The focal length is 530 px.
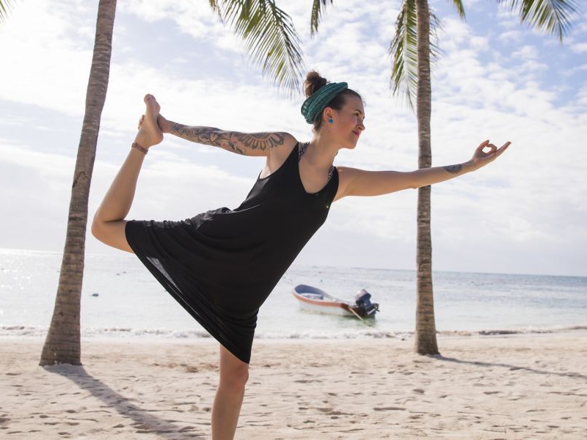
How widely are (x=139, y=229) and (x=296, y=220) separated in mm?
850

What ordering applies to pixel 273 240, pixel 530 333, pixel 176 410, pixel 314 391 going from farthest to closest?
pixel 530 333, pixel 314 391, pixel 176 410, pixel 273 240

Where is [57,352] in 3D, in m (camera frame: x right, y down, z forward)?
(-3.54, 1.99, 7.93)

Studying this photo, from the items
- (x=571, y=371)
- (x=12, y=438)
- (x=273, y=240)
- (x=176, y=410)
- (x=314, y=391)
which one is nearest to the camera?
(x=273, y=240)

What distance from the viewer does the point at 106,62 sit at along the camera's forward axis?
806cm

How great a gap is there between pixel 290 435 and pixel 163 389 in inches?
110

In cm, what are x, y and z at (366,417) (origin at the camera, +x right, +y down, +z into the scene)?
(75, 202, 541)

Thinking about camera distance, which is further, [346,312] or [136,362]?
[346,312]

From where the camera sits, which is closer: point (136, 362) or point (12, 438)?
point (12, 438)

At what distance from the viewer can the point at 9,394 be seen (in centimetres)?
613

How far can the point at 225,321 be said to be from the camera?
9.06 ft

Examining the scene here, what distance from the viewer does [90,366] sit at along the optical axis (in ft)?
27.4

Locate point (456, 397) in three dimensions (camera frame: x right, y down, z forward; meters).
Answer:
(2.02, 2.21, 6.57)

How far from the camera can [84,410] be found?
18.0 feet

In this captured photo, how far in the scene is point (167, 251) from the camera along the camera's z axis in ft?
9.23

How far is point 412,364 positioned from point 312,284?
59.7m

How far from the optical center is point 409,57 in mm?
12049

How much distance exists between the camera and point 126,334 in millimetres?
16559

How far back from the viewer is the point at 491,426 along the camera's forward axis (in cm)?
502

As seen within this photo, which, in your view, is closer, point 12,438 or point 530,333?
point 12,438

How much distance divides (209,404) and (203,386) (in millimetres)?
1136

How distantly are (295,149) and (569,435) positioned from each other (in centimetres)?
379

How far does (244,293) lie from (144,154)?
0.95 meters
